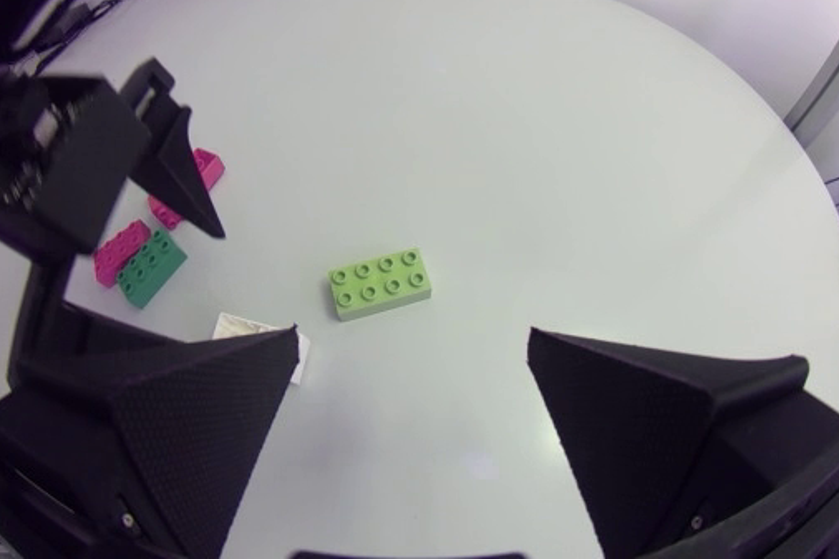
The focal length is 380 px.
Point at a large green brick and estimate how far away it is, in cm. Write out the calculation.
Pixel: (375, 286)
Opposite edges: (334, 296), (425, 272)
Span in the image = √((425 - 334)² + (296 - 272)²) = 94 px
Actual span ≈ 6.0 cm
Depth = focal length × actual span / span in the image = 380 × 6.0 / 94 = 24.3 cm
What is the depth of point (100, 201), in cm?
7.8
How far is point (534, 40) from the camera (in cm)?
40.9
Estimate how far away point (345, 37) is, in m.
0.407
